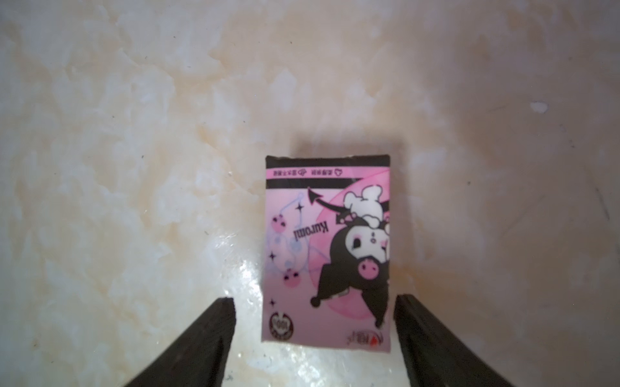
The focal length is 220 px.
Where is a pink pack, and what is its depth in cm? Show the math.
Pixel: (325, 277)
Edge pixels: (264, 253), (388, 253)
Apparent size = 388 - 264 = 124 px
True size ≈ 5.0 cm
Distance = focal length · true size / apparent size = 220 · 5.0 / 124 = 8.9 cm
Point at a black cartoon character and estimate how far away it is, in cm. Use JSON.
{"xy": [358, 268], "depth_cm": 8.4}
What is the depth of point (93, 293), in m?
0.129
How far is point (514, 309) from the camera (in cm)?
9.7
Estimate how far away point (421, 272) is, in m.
0.104
